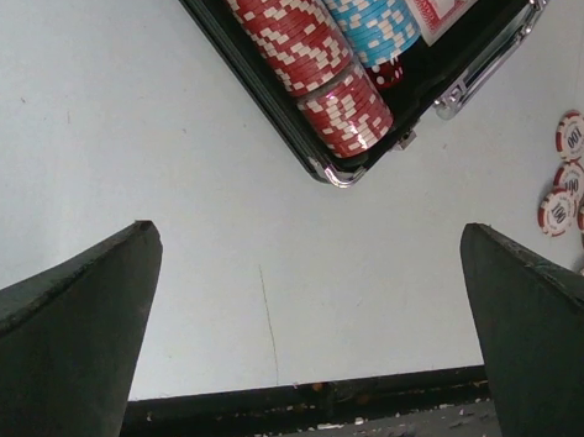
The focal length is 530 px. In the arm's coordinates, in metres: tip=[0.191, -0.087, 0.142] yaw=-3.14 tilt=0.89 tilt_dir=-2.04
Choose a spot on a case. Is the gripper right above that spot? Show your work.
Case: at (450, 67)
Spot straight below the gripper: (172, 177)
Offset right in the image ≈ 0.149 m
Offset up in the image ≈ 0.059 m
Image right, in the arm's axes = (cos(yaw), sin(yaw)) = (cos(-3.14), sin(-3.14)) = (-1.000, -0.002)
Image up, in the arm's axes = (-sin(yaw), cos(yaw)) = (0.002, -1.000)
Move = offset right × image right + offset up × image up = 0.149 × (-1.000, -0.002) + 0.059 × (0.002, -1.000) = (-0.149, -0.059) m
Target = tip + move = (0.191, -0.087) + (-0.149, -0.059) = (0.042, -0.146) m
Length of the move = √((-0.149)² + (-0.059)²) = 0.160 m
Lined up (within 0.02 m)? 0.160 ≥ 0.02, so no
